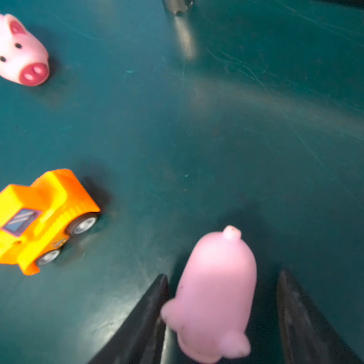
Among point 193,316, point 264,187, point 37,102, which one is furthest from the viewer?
point 37,102

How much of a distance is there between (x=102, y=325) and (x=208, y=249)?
0.07 metres

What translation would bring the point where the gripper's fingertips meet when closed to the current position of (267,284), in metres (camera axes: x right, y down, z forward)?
(0.025, 0.003, 0.000)

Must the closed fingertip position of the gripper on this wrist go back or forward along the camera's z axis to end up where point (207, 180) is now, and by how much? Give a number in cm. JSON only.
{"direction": "forward", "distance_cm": 1.8}

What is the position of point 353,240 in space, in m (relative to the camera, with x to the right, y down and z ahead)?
(0.084, 0.027, 0.089)

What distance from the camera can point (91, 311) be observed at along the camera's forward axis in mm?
117

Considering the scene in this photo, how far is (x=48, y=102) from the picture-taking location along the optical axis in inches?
6.09

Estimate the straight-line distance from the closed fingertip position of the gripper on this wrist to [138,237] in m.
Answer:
0.05

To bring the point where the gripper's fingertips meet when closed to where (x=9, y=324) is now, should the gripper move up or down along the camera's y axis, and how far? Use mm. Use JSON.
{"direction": "down", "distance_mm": 24}

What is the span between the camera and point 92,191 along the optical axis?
0.431 feet

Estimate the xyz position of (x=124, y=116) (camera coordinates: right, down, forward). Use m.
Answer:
(-0.035, -0.040, 0.137)

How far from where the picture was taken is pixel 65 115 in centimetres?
14.9

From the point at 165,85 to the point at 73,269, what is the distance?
0.11m

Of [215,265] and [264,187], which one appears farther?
[264,187]

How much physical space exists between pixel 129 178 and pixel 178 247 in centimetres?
4.7

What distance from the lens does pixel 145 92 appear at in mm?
137

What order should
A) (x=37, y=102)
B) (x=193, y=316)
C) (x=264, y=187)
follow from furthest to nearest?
(x=37, y=102) > (x=264, y=187) > (x=193, y=316)

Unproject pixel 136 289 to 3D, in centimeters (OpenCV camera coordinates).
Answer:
(-2.2, 5.0, 11.3)

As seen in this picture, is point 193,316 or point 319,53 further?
point 319,53

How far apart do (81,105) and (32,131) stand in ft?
0.12

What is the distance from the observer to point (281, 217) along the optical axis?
10.0 cm

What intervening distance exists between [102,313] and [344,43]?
0.20m

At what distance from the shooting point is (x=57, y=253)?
0.409ft

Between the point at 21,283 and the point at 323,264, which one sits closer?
the point at 323,264

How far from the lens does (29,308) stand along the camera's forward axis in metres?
0.13

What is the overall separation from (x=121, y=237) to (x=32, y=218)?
0.04 metres

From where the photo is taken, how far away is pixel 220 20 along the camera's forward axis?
0.13 metres
